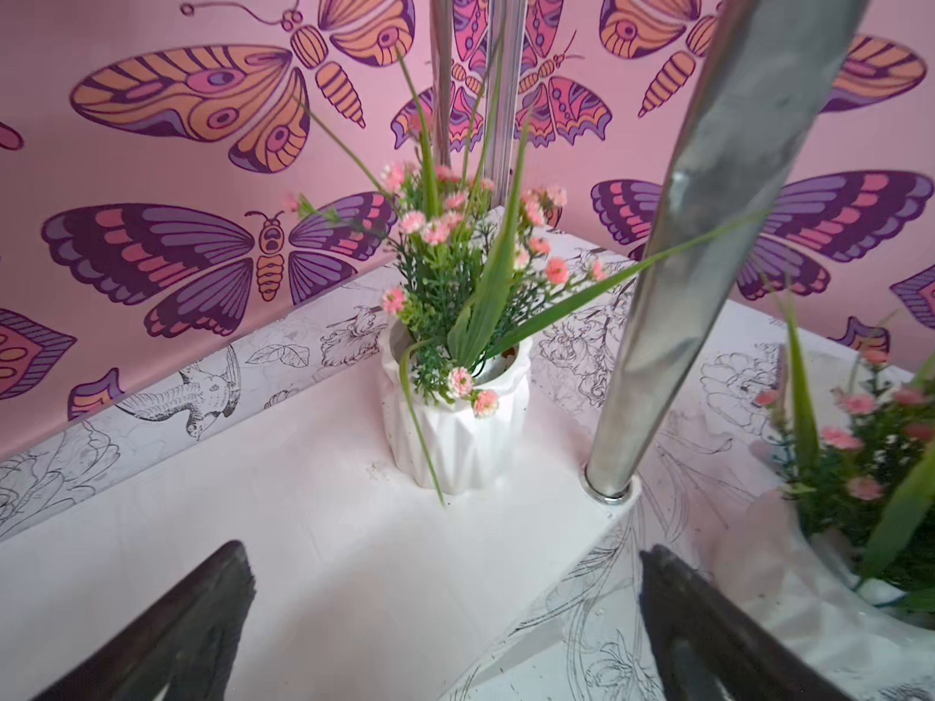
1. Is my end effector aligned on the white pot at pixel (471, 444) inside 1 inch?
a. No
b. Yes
a. No
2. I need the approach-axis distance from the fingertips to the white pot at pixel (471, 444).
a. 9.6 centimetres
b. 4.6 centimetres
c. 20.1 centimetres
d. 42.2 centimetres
a. 9.6 centimetres
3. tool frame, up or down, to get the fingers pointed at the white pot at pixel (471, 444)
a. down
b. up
a. down
